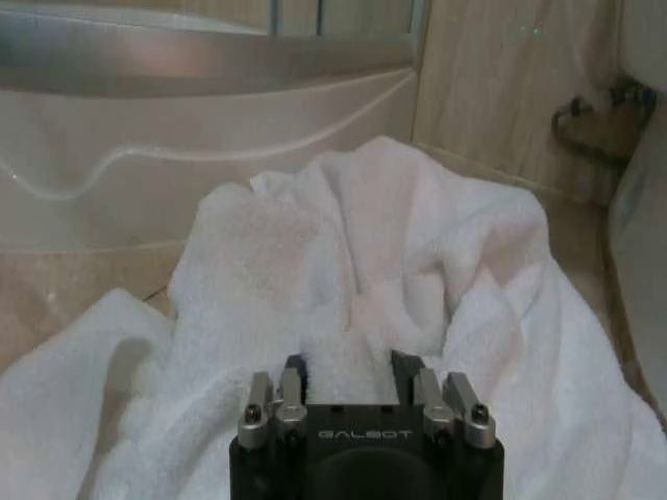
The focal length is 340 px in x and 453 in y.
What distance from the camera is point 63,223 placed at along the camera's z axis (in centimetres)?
37.8

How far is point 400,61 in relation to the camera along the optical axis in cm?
73.3

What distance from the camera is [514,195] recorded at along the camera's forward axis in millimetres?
320

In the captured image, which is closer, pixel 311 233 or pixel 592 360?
pixel 311 233

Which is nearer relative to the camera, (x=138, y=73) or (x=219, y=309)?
(x=219, y=309)

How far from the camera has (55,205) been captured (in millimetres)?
371

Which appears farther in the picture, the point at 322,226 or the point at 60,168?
the point at 60,168

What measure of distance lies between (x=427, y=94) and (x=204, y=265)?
0.72m

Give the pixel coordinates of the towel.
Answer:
[354,259]

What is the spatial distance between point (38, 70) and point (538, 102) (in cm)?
81.7

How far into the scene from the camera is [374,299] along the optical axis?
0.27 meters

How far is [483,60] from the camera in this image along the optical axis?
729 mm

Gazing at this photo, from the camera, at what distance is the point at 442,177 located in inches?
13.03

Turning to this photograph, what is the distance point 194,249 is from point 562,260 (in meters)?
0.54

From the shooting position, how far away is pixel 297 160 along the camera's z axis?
0.50 meters

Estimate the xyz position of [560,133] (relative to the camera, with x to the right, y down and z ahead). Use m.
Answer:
(0.465, -0.195, 0.699)

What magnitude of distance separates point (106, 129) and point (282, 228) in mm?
270

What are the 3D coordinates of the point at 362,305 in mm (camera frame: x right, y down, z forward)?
(19, 28, 259)
